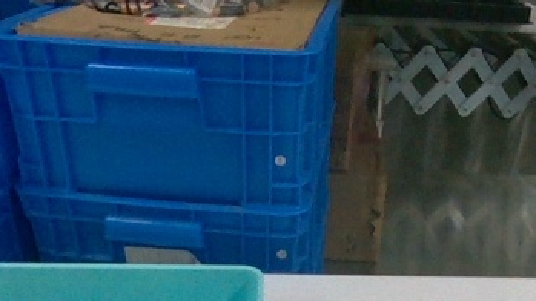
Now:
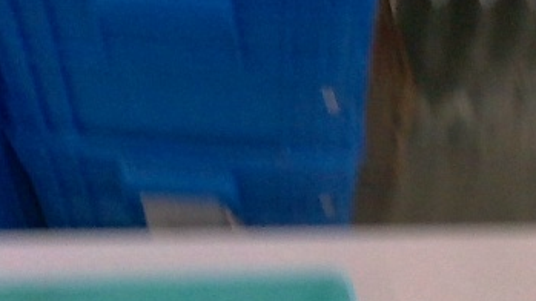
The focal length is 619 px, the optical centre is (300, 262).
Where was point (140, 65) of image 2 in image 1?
[125, 132]
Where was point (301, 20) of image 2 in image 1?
[253, 96]
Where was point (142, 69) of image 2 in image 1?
[127, 135]
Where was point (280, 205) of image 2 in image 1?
[241, 255]
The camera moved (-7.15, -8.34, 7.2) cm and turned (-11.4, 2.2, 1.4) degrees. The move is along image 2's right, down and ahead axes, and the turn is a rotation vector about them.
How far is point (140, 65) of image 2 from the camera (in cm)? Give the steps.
Match in image 1: (125, 132)
Lens distortion: small
Corrected for the turn = (125, 132) rotated by (11.4, -2.2, -1.4) degrees = (82, -2)
Disparity in y = -2 - 65 = -67 px
Pixels from centre = -2 - 262 = -264 px
Depth = (focal length * move down - pixels from centre * move ahead) / disparity = (619 * (-8.34) - (-264) * 7.2) / (-67) = (-5162.46 - (-1900.8)) / (-67) = -3261.66 / (-67) = 48.7 cm
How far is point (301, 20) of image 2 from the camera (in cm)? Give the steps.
Match in image 1: (253, 96)
Lens distortion: small
Corrected for the turn = (253, 96) rotated by (11.4, -2.2, -1.4) degrees = (218, -45)
Disparity in x = 218 - 301 = -83 px
Pixels from centre = 218 - 300 = -82 px
Depth = (focal length * move right - pixels from centre * move ahead) / disparity = (619 * (-7.15) - (-82) * 7.2) / (-83) = (-4425.85 - (-590.4)) / (-83) = -3835.45 / (-83) = 46.2 cm
